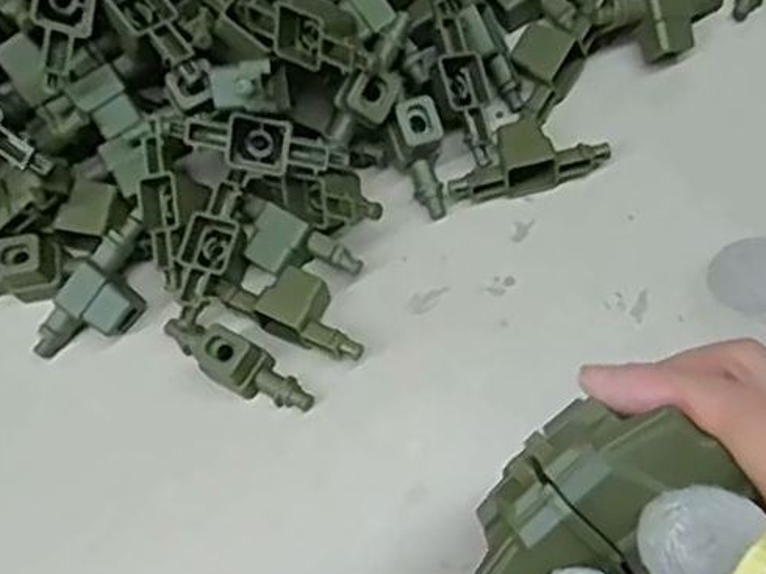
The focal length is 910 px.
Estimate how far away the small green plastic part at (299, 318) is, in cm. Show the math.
Edge pixels: (221, 282), (362, 354)
Real size ≈ 6.4 cm
Size in pixels = √((362 − 221)² + (354 − 282)²) = 158 px
Depth = focal length × real size / size in pixels = 910 × 6.4 / 158 = 36.9 cm
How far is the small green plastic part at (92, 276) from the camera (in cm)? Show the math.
Edge pixels: (137, 208), (38, 356)
Real size ≈ 7.2 cm
Size in pixels = √((137 − 38)² + (356 − 208)²) = 178 px
Depth = focal length × real size / size in pixels = 910 × 7.2 / 178 = 36.8 cm
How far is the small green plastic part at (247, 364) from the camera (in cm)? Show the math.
Edge pixels: (166, 323), (313, 406)
Real size ≈ 6.7 cm
Size in pixels = √((313 − 166)² + (406 − 323)²) = 169 px
Depth = focal length × real size / size in pixels = 910 × 6.7 / 169 = 36.1 cm
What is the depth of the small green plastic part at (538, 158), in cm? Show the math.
Edge pixels: (446, 186), (610, 149)
Real size ≈ 7.1 cm
Size in pixels = √((610 − 446)² + (186 − 149)²) = 168 px
Depth = focal length × real size / size in pixels = 910 × 7.1 / 168 = 38.5 cm
